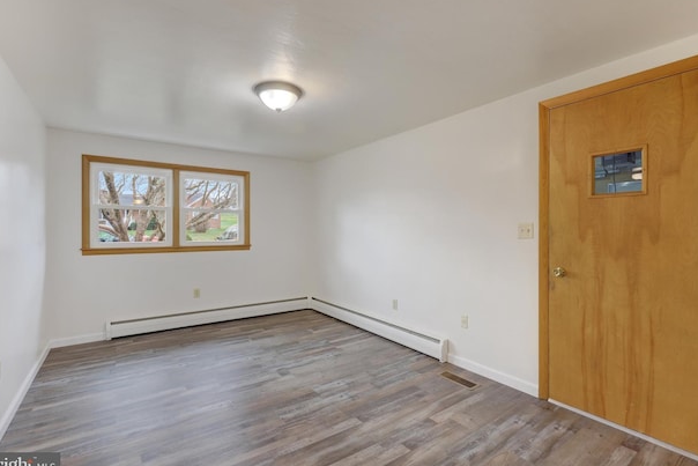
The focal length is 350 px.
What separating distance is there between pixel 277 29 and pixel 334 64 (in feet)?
1.61

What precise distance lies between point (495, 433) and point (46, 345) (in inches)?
170

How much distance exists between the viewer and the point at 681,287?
1968 mm

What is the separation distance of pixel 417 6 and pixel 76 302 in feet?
14.6

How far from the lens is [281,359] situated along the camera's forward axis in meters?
3.39

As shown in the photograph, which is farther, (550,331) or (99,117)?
(99,117)

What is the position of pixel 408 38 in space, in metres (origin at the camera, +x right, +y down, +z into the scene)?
(0.34, -1.11, 1.97)

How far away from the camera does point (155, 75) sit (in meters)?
2.45

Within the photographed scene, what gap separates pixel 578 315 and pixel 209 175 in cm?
443

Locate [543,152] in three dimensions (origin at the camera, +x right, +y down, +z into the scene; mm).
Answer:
(1445, -601, 2556)

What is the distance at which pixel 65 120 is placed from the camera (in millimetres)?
3457

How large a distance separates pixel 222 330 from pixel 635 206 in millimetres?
4280

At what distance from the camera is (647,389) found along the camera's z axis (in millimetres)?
2081

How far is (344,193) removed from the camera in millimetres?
4873

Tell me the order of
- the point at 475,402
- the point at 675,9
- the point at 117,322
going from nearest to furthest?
the point at 675,9
the point at 475,402
the point at 117,322

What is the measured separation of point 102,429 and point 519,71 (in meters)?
3.62

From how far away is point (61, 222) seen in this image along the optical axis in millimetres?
3783

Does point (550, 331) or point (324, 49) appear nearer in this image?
point (324, 49)

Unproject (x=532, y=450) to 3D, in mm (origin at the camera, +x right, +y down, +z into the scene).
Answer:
(1065, 1263, 2009)

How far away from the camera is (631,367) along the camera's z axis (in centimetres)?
214

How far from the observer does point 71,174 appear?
3.83 m

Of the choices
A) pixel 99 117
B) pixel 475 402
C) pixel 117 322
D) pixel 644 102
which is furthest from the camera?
pixel 117 322

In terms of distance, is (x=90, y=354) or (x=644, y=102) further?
(x=90, y=354)
